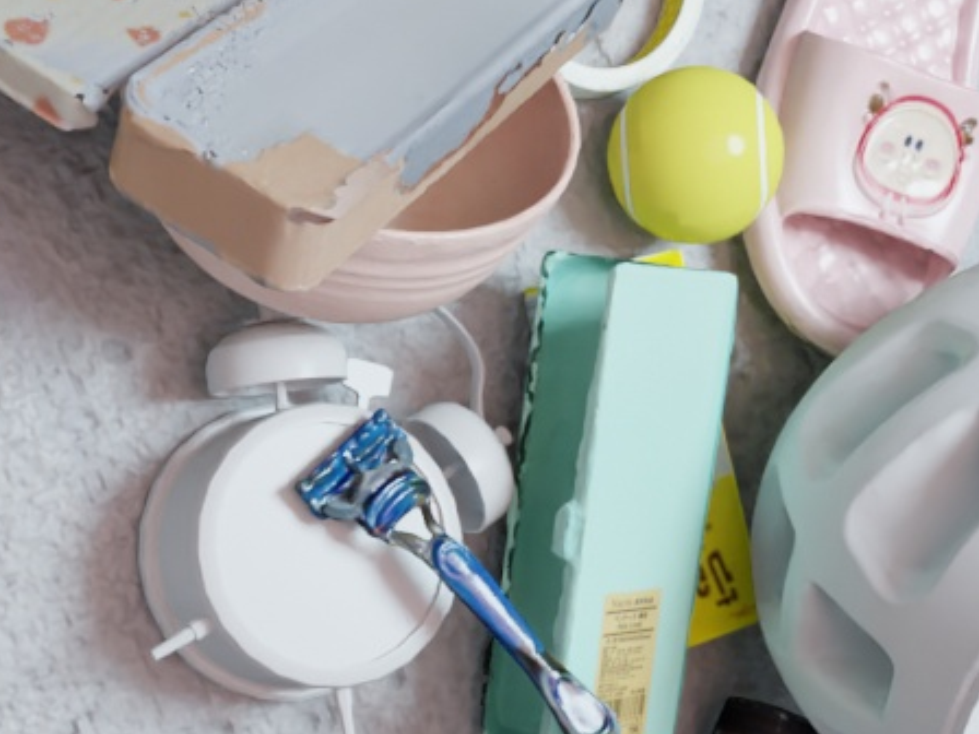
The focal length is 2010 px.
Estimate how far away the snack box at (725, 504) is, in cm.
76.8
